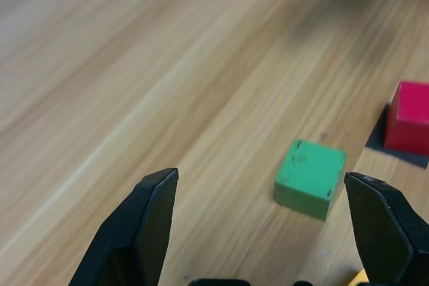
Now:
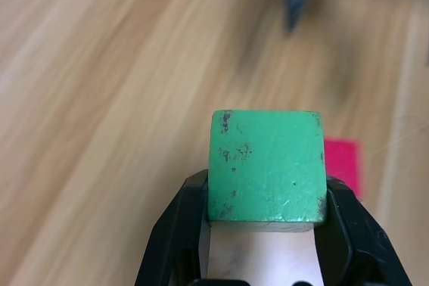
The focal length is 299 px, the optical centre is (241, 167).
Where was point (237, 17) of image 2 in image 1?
[355, 16]
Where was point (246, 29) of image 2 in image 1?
[361, 23]
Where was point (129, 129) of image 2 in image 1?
[263, 85]
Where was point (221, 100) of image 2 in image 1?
[335, 69]
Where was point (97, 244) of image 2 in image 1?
[232, 153]
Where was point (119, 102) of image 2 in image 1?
[258, 69]
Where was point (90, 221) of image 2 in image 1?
[228, 139]
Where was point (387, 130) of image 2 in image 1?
out of view
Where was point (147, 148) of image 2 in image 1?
[275, 98]
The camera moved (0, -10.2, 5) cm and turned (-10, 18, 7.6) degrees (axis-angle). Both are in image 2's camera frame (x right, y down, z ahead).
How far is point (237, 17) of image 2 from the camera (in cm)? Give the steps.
In image 1: (355, 16)
Lens distortion: small
With the camera's turn undone = (355, 16) rotated by (10, -18, -7.6) degrees = (238, -54)
Shift in y = -54 − 17 = -71 px
Pixels from centre = -54 − 167 = -221 px
Depth = (focal length × move down − pixels from centre × move ahead) / shift = (299 × (-10.2) − (-221) × 5) / (-71) = (-3049.8 − (-1105)) / (-71) = -1944.8 / (-71) = 27.4 cm
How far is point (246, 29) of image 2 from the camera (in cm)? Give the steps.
In image 1: (361, 23)
Lens distortion: small
With the camera's turn undone = (361, 23) rotated by (10, -18, -7.6) degrees = (244, -45)
Shift in y = -45 − 29 = -74 px
Pixels from centre = -45 − 167 = -212 px
Depth = (focal length × move down − pixels from centre × move ahead) / shift = (299 × (-10.2) − (-212) × 5) / (-74) = (-3049.8 − (-1060)) / (-74) = -1989.8 / (-74) = 26.9 cm
